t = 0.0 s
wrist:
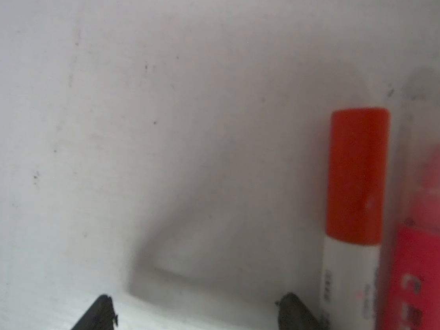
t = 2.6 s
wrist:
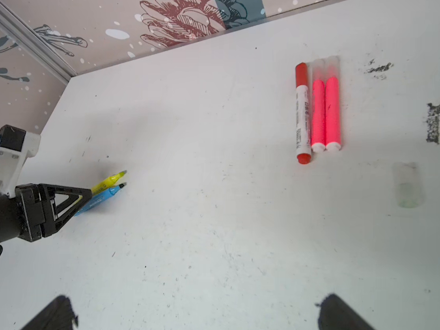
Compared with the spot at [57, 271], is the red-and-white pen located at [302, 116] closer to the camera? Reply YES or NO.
YES

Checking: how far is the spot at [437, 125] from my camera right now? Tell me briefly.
Depth: 29.2 cm.

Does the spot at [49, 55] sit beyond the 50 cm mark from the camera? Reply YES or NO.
YES

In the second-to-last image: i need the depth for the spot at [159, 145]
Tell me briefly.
Roughly 9.8 cm from the viewpoint.

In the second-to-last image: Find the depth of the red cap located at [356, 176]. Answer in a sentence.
Its depth is about 8.4 cm.

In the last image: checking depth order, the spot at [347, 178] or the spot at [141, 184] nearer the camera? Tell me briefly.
Going with the spot at [347, 178].

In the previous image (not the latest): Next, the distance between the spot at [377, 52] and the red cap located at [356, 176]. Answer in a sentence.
I get 4.1 cm.

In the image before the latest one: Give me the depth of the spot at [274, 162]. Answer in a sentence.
I'd say 9.7 cm.

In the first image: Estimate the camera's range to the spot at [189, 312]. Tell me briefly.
Depth: 10.3 cm.

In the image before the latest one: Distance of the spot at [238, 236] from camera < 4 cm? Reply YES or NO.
NO

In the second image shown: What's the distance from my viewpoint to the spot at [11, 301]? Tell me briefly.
Approximately 44.5 cm.

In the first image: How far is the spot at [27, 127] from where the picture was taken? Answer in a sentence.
It's 9.9 cm away.

